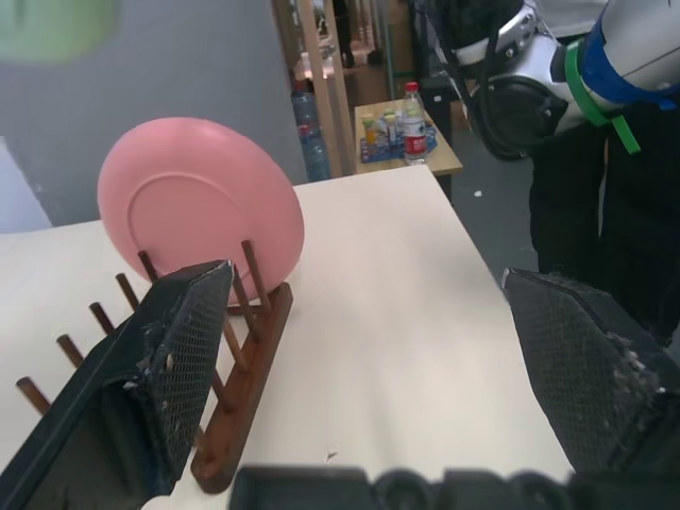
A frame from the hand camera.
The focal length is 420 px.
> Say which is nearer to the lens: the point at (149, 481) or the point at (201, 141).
point at (149, 481)
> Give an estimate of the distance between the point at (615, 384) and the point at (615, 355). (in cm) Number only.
0.5
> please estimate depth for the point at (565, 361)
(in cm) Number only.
7.7
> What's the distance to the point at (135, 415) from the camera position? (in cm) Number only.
6.2
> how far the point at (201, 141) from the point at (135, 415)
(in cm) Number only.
26.7
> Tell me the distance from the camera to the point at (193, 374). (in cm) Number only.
7.7
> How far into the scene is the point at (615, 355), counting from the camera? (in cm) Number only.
6.4
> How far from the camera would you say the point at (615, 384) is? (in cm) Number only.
6.4
